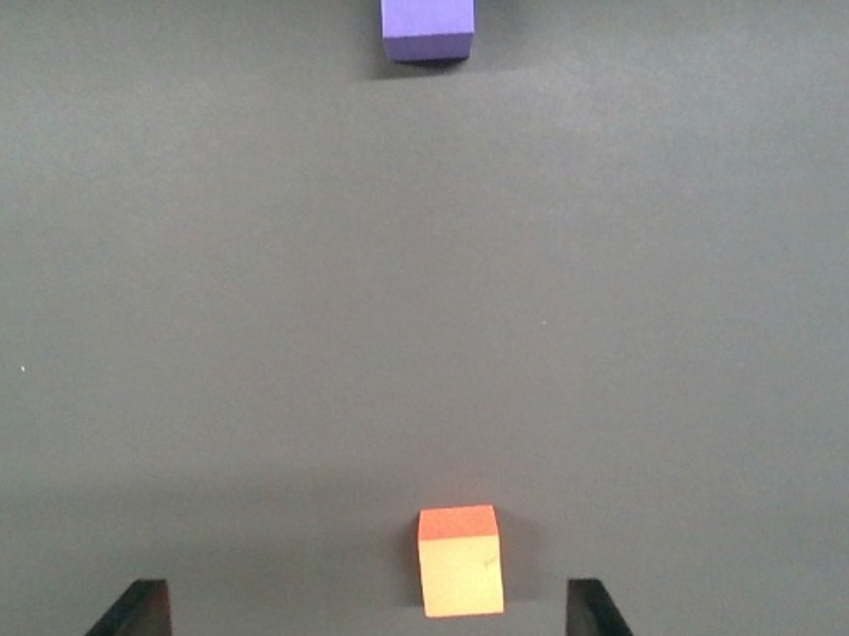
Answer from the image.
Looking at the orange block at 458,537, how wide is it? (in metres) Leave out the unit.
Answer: 0.059
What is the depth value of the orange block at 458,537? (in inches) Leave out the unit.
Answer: 20.1
